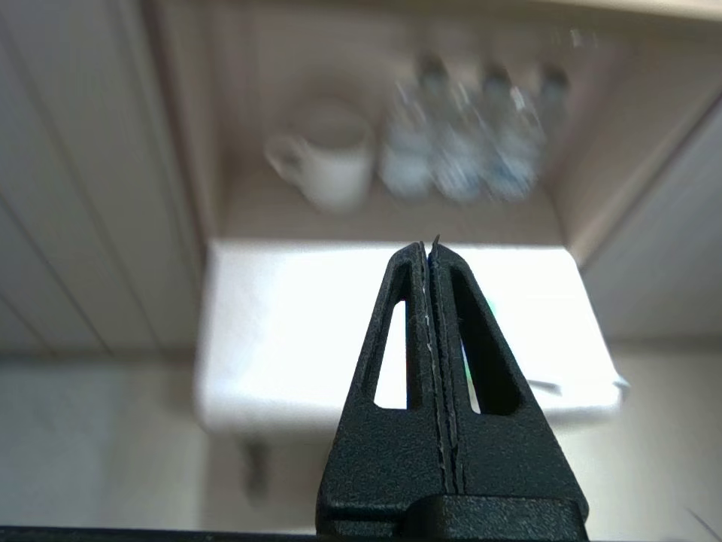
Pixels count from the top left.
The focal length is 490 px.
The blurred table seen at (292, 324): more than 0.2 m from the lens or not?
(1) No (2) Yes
(2) Yes
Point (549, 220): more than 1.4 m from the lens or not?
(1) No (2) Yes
(1) No
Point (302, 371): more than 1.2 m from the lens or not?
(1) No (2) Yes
(1) No
